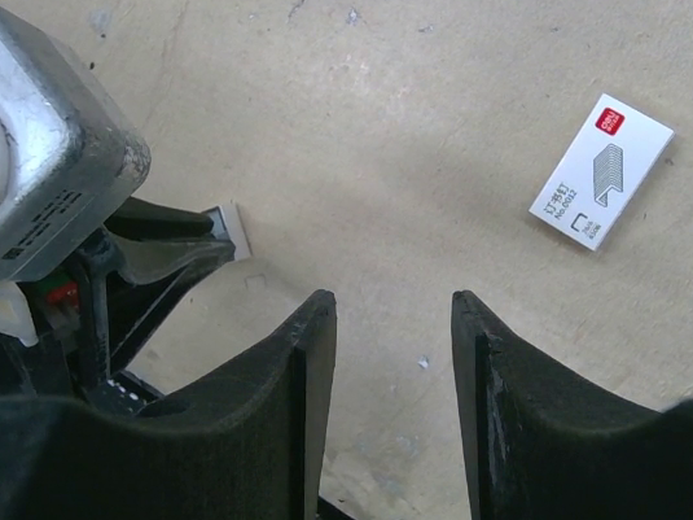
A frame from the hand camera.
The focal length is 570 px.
- How far forward must the end effector still travel before its fingertips draw even with the small white box at pixel (619, 144) (centimeters)? Return JSON.
- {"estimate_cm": 8.2}
- For alignment with the small white box at pixel (619, 144), is a rightward move of the end effector required? Return JSON.
- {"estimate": true}
